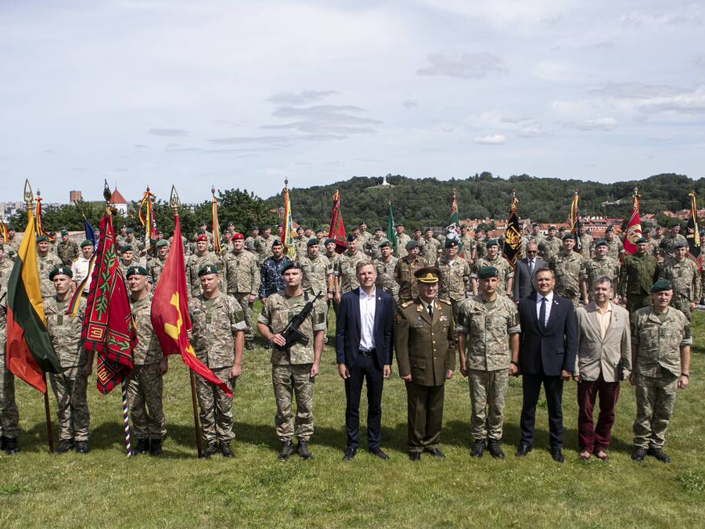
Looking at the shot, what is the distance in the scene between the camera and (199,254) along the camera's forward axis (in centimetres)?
1316

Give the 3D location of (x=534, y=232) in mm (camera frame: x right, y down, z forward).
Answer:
(6103, -1067, 20111)

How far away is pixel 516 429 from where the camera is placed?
837cm

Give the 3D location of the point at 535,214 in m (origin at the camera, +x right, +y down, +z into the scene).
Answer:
(23.71, -6.44, 77.46)

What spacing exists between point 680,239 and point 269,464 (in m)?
14.9

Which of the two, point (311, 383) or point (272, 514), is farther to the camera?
point (311, 383)

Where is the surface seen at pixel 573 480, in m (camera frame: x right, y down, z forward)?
(2.45, 2.41, 6.68)

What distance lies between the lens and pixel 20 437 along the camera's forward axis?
8070mm

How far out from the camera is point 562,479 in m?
6.72

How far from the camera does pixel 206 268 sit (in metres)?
7.17

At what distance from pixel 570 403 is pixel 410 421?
3556 millimetres

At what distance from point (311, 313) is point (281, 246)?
16.2 feet

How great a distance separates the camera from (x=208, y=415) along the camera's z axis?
7296mm

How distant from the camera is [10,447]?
24.7 feet

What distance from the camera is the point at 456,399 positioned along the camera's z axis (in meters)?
9.71

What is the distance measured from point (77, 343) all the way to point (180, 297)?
1.49m

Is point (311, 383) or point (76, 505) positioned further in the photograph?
point (311, 383)

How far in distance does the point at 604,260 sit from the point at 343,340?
8.15m

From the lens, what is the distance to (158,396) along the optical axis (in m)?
7.34

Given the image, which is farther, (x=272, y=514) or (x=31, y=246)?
(x=31, y=246)

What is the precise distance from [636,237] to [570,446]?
29.3 feet
